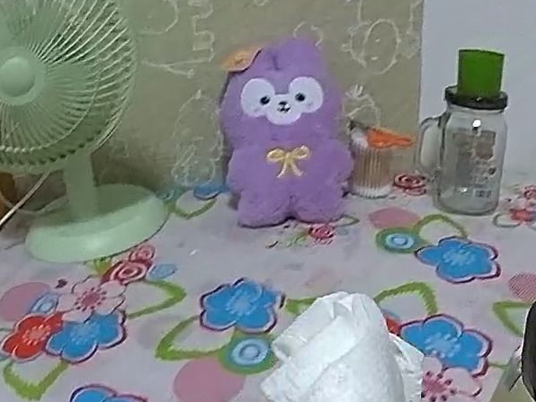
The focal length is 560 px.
Q: What's the actual width across the purple plush? Tell me briefly.
A: 5.1 inches, roughly.
Q: What's the length of the vector from the purple plush @ (281, 103) to the white cloth @ (346, 383)? Answer in a sentence.
A: I'd say 21.5 inches.
Q: what is distance of the white cloth @ (346, 383) to the camera
Tell me briefly.
A: Looks like 3.5 inches.
Q: At what distance from the camera does the purple plush appear? Tell me briefly.
A: Around 23.1 inches.
